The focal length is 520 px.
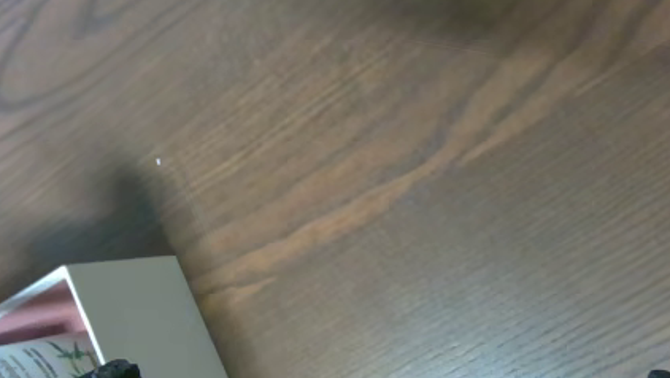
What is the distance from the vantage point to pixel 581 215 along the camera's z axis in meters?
0.28

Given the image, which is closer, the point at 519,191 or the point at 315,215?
the point at 519,191

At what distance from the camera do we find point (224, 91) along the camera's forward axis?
368 mm

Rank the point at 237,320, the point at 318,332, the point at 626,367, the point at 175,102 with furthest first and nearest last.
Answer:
the point at 175,102 > the point at 237,320 > the point at 318,332 > the point at 626,367

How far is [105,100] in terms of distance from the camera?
406 mm

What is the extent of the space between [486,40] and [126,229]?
28.4 centimetres

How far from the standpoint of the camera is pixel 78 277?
0.963 feet

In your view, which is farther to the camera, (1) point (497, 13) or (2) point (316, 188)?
(2) point (316, 188)

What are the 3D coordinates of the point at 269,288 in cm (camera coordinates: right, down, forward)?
(-4.3, 6.7, 34.6)

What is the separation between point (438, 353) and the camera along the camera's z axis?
0.989ft

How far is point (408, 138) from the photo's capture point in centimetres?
31.7

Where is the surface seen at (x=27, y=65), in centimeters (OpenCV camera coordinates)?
(-24.1, -9.6, 43.6)

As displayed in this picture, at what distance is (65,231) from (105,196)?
0.05m

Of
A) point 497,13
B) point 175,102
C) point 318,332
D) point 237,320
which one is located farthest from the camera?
point 175,102

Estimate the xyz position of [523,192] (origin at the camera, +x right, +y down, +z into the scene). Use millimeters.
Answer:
(109, 2, 289)

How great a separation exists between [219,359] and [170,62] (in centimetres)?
21.2

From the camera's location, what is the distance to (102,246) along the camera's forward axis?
39.9 cm

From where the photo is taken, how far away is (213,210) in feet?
1.20

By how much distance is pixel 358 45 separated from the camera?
0.33 meters

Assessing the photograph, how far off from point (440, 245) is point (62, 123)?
307 millimetres

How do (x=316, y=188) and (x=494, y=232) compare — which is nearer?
(x=494, y=232)

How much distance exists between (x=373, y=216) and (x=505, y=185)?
0.08m

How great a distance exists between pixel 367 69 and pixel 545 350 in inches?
7.91
